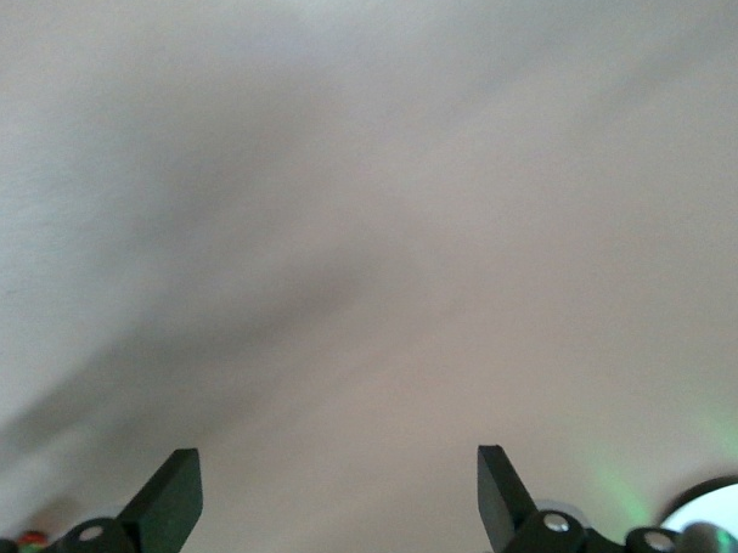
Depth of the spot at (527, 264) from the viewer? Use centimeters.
34.5 centimeters
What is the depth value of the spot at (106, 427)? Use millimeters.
367 millimeters
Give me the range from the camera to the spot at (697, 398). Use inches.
17.6 inches
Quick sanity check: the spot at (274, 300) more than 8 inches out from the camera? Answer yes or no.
yes
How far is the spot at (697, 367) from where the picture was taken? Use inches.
16.8 inches
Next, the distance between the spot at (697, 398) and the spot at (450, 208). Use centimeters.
33.7 centimeters
